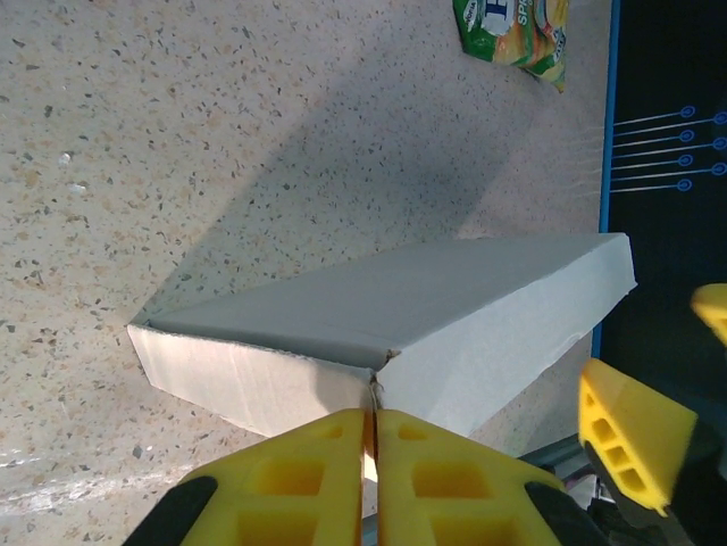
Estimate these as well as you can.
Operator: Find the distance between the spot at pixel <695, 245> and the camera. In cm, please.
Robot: 60.9 centimetres.
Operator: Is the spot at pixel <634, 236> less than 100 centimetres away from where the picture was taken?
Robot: Yep.
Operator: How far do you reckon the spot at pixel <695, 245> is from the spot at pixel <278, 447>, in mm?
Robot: 721 millimetres.
